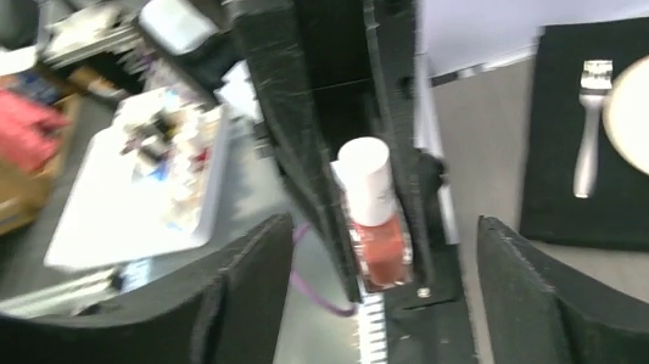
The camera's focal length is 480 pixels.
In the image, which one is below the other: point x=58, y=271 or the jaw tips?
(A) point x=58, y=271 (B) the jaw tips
A
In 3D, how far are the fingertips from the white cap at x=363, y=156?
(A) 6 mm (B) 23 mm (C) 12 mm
B
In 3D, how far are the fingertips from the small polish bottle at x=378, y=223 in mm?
20 mm
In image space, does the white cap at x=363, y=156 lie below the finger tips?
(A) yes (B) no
B
